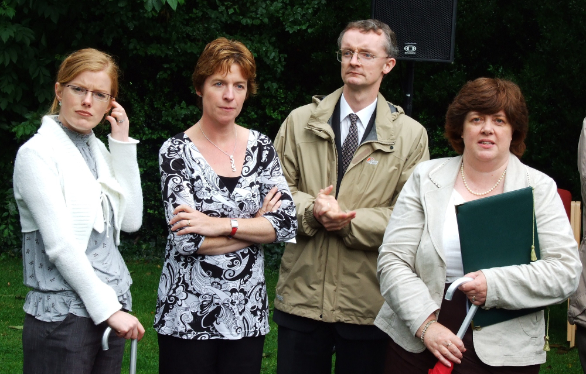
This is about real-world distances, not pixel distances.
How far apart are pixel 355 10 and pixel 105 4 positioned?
279cm

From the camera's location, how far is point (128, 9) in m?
6.83

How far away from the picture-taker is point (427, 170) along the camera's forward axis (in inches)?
105

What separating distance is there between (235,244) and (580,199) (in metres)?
4.71

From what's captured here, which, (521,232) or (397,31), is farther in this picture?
(397,31)

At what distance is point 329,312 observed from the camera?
295cm

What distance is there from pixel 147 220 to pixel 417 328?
615 centimetres

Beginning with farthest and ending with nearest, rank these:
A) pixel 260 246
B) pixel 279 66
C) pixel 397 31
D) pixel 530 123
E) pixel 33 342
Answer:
pixel 279 66, pixel 530 123, pixel 397 31, pixel 260 246, pixel 33 342

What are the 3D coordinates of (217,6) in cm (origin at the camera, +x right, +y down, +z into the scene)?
(-92, -221, 776)

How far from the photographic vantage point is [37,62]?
6930 mm

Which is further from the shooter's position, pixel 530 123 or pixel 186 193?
pixel 530 123

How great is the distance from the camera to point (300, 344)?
304 cm

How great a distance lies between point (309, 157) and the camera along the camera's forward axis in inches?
122

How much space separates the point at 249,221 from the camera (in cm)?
265

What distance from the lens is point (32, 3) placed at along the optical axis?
650cm

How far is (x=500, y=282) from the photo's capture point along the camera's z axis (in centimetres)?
231

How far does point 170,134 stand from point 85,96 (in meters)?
5.54

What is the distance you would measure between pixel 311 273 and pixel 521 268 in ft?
3.36

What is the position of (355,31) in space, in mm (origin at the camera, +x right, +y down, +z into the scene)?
(317, -784, 3186)

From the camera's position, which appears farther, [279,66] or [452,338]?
[279,66]

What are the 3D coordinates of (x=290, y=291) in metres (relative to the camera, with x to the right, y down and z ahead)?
(-0.01, 0.50, 3.06)

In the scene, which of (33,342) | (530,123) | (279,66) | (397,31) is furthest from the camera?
(279,66)

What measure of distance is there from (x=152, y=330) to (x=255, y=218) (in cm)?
291
